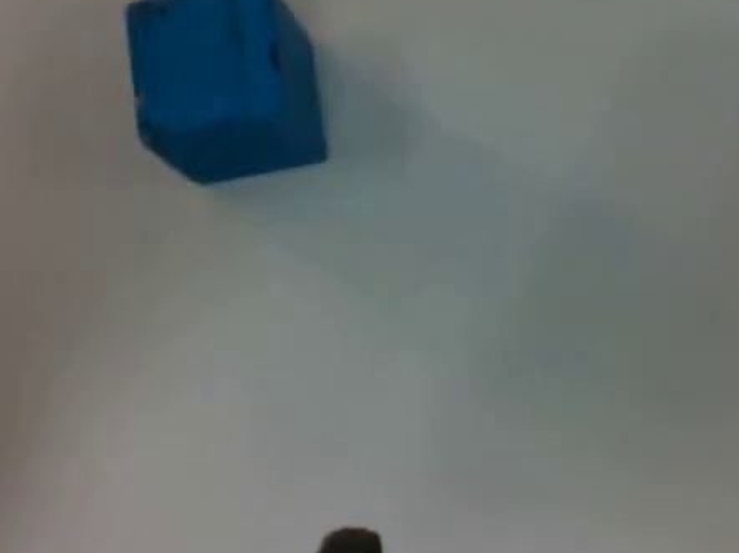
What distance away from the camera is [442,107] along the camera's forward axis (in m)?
0.365

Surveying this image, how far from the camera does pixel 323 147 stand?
0.364 meters

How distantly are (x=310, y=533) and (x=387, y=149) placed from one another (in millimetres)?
137

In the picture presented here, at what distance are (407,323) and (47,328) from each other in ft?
0.435

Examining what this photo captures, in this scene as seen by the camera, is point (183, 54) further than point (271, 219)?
No

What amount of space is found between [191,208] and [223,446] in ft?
0.288

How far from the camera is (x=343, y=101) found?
0.373m

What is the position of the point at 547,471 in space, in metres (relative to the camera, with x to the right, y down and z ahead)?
(0.059, 0.065, 0.331)

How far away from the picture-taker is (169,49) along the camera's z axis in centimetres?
33.6

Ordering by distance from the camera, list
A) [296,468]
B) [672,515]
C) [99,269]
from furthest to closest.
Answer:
1. [99,269]
2. [296,468]
3. [672,515]

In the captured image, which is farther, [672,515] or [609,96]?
[609,96]

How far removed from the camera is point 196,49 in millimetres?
334

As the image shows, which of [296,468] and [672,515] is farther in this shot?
[296,468]

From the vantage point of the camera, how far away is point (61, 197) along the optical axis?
389mm

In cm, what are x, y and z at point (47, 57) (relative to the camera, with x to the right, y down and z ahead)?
(-12.1, -8.3, 40.2)

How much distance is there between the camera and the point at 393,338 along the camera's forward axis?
13.82 inches

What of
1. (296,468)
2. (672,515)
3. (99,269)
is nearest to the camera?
(672,515)

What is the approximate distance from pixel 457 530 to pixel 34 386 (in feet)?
0.529

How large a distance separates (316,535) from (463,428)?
6.2 centimetres

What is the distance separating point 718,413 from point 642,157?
0.090m

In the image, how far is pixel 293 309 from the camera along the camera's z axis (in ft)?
1.184

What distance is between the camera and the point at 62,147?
39.3 cm

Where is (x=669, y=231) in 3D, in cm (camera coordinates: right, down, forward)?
(10.1, -1.5, 33.9)
